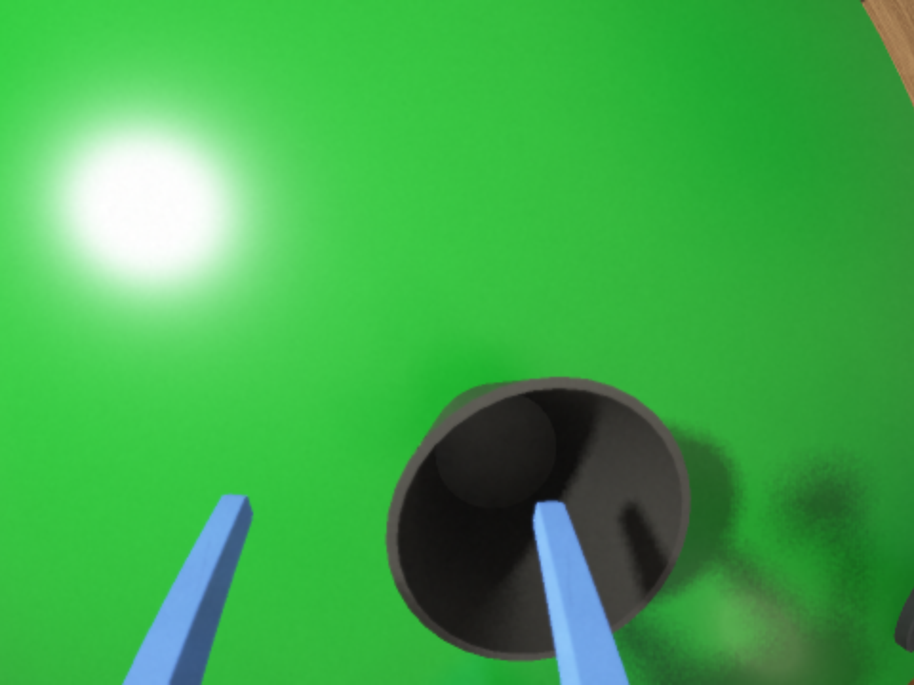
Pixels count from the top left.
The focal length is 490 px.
Left or right: where is the cup at pixel (496, 491) relative to the jaws? Reply in plain English. Answer: Hmm, right.
How far to go forward till I'm level with the cup at pixel (496, 491) (cm)? Reply in plain English. Answer: Around 8.3 centimetres forward.
is the spot at pixel (198, 246) more right than the gripper fingers Answer: No.
What move in the plane at right angles to the fingers makes the tool tip face the spot at pixel (296, 181) head-on (cm)? Reply in plain English. Answer: About 5.4 centimetres left and 5.5 centimetres up.
How far are you from the spot at pixel (516, 371)? Measure from the fingertips. Give it in cm. Reply in plain English. Answer: approx 12.3 centimetres
